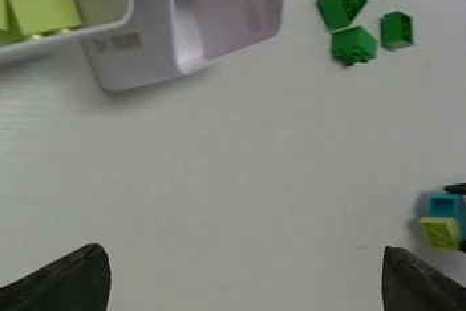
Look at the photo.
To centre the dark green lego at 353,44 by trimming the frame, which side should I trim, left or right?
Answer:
Left.
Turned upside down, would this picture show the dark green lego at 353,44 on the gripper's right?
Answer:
No.
